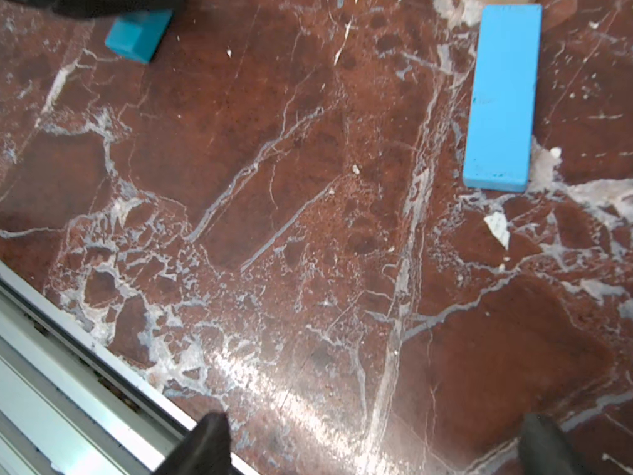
Prompt: What 3D move, in the hand's own frame, puts the fingertips on the light-blue block located at (508, 44)? Roughly is fine.
Response: 0.07 m to the right, 0.05 m up, 0.15 m forward

